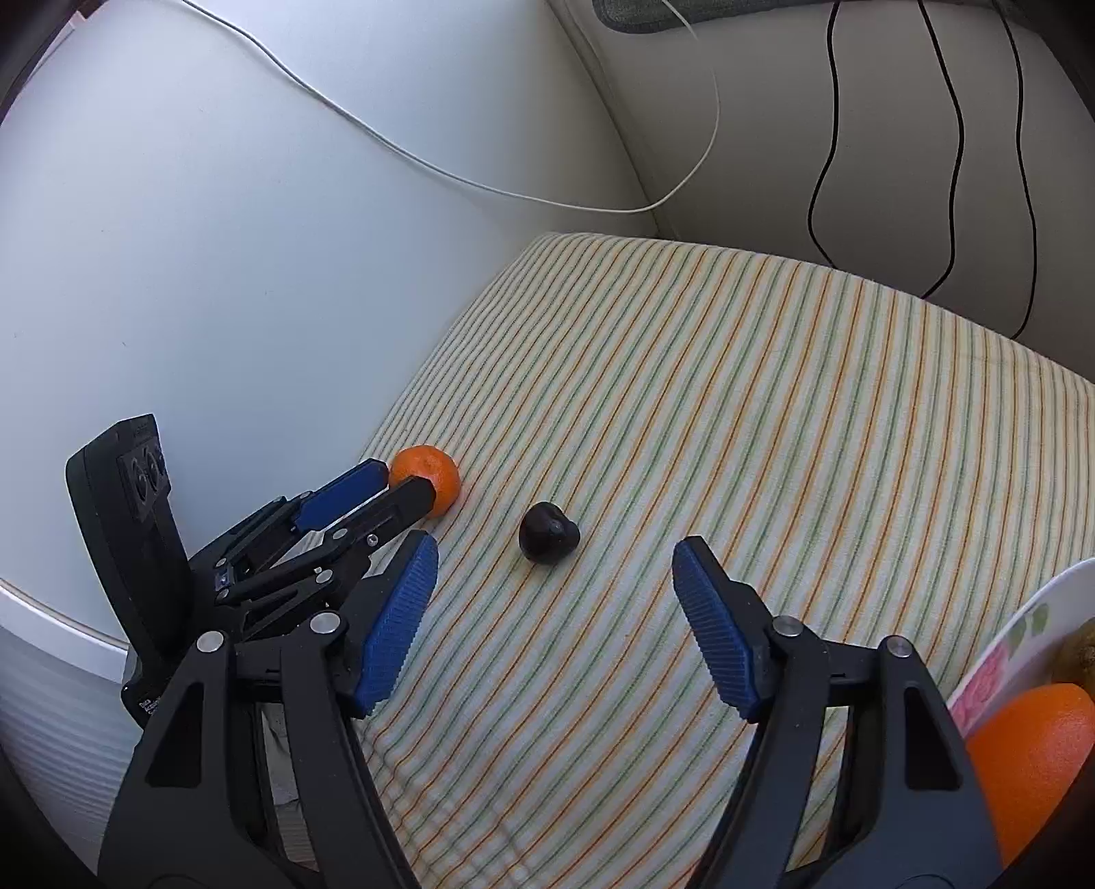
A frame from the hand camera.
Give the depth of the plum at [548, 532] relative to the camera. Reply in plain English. The z-distance from the camera to the plum at [548, 532] is 15.6 cm.
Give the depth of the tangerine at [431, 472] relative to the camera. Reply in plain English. The z-distance from the camera to the tangerine at [431, 472] is 19.3 cm.
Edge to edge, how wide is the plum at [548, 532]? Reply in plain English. The physical width of the plum at [548, 532] comes out to 2.3 cm.
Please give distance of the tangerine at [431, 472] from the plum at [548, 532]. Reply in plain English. A string stretched from the tangerine at [431, 472] to the plum at [548, 532] would measure 6.9 cm.
